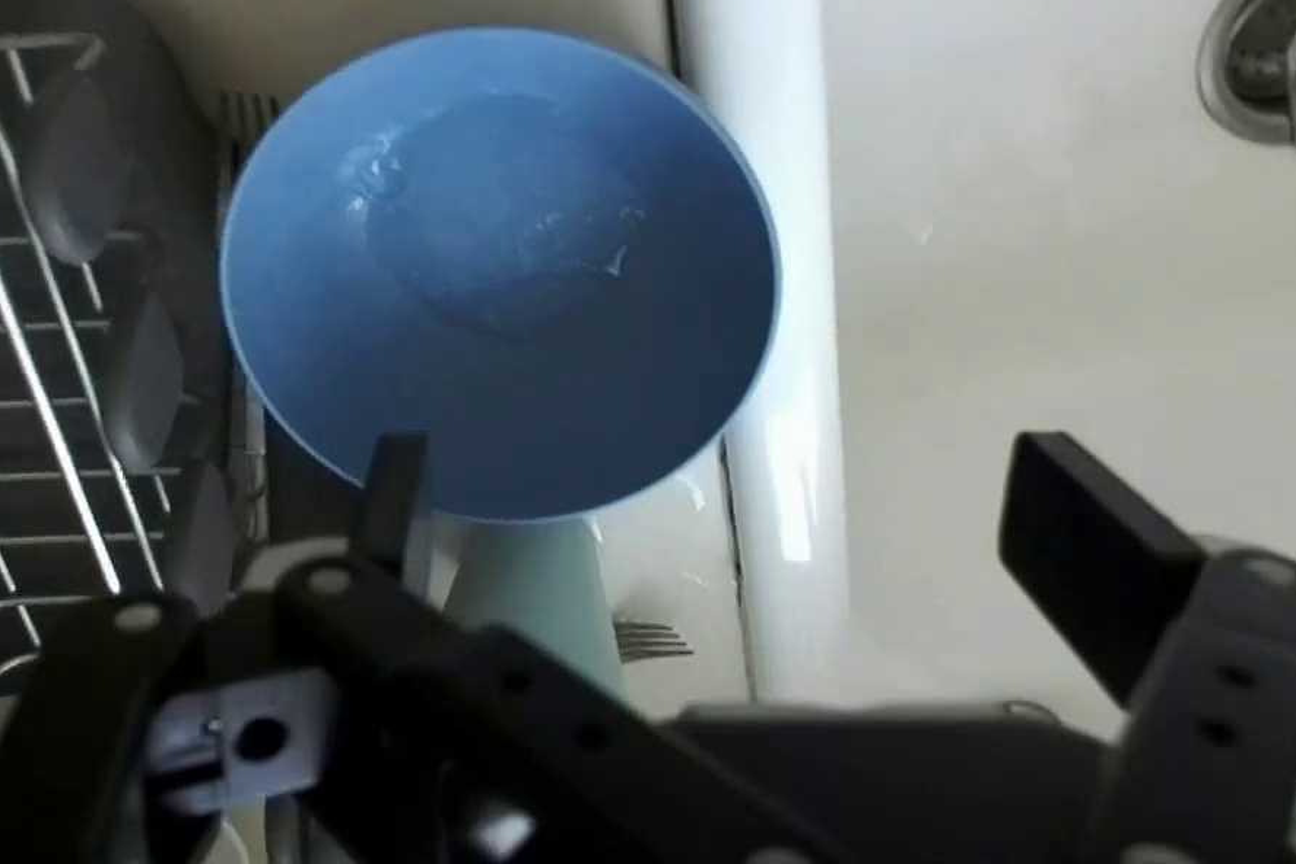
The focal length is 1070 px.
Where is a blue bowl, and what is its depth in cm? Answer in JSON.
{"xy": [502, 253], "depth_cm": 38.8}
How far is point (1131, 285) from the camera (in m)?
0.599
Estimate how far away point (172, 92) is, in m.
0.323
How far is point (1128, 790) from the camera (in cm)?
7.5
